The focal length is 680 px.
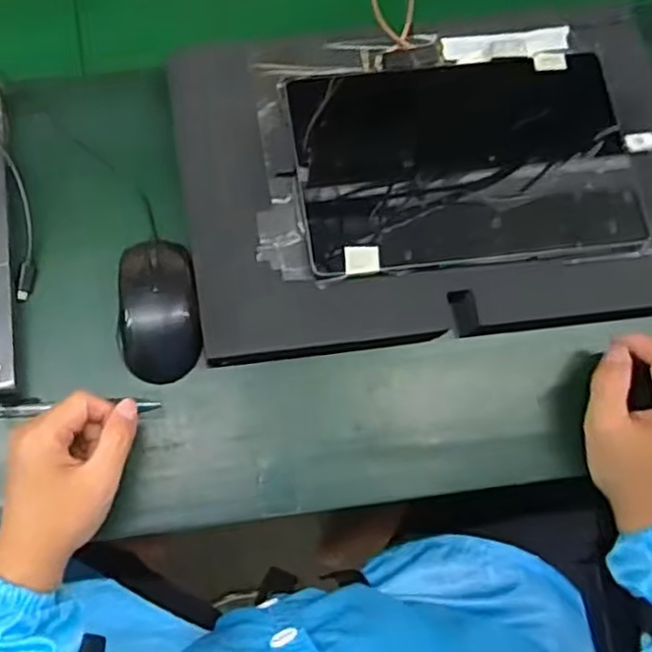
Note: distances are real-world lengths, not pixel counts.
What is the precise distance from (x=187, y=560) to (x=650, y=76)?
83.6cm

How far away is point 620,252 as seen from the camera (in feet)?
1.88

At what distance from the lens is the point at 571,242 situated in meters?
0.57

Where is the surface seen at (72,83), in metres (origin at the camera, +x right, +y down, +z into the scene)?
(-0.219, -0.205, 0.548)

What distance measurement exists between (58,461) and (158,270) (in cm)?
16.5

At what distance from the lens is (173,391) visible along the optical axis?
50.5 centimetres

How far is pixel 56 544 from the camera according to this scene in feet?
1.33

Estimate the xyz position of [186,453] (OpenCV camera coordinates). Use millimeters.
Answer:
(-108, 95, 491)

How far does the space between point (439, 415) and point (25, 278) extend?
0.33m

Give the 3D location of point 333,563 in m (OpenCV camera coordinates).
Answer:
(-0.003, 0.366, 1.061)

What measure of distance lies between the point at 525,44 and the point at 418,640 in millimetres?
461

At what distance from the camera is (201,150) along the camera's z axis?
535 mm

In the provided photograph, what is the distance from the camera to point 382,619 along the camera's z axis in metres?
0.48

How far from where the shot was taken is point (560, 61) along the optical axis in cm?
60.0

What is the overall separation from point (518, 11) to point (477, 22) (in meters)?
0.03

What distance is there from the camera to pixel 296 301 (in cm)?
51.5

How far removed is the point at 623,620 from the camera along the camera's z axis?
538 mm
